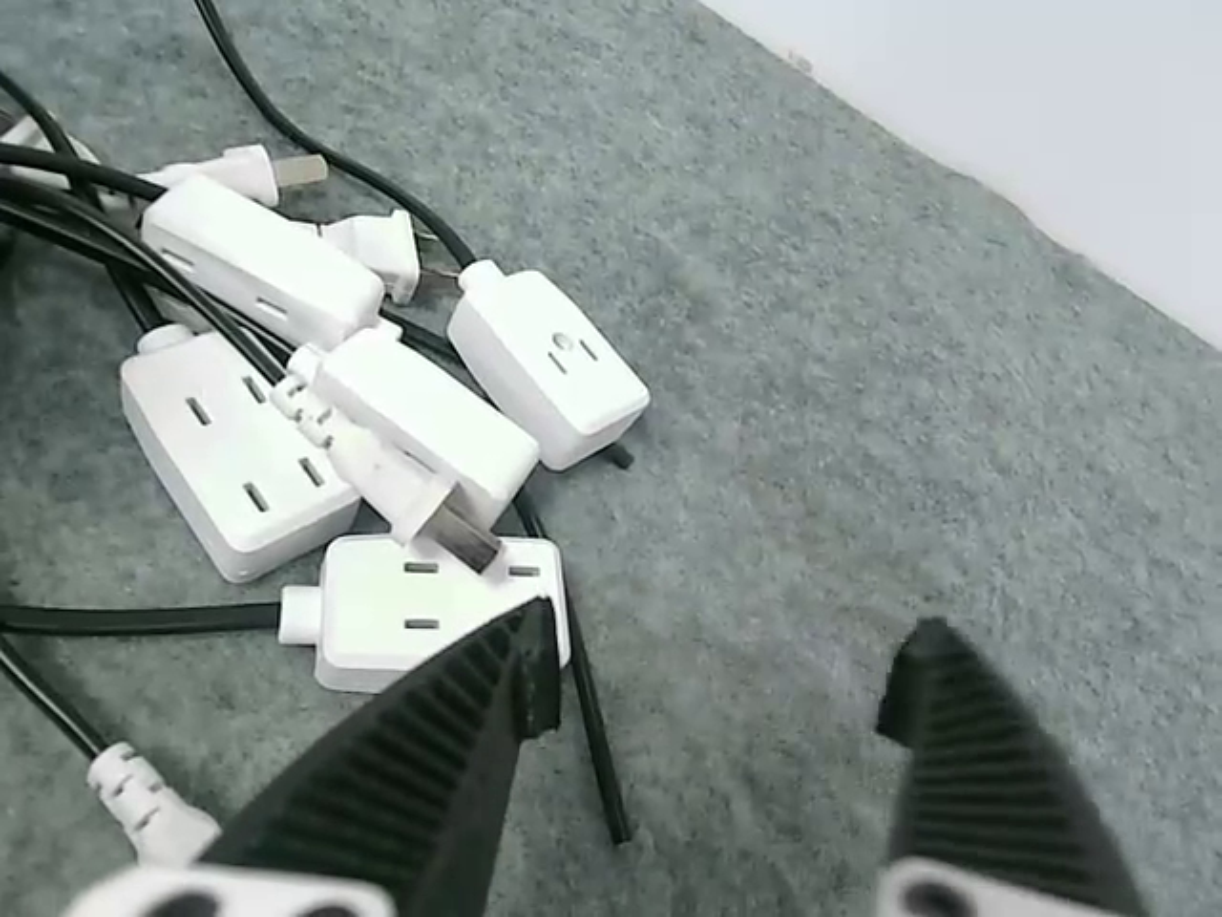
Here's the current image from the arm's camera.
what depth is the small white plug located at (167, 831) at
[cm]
around 14 cm

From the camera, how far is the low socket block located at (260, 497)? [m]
around 0.16 m

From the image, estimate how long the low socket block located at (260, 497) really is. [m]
around 0.05 m

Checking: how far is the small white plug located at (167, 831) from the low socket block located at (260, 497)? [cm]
around 6 cm

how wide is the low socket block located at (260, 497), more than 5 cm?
nope

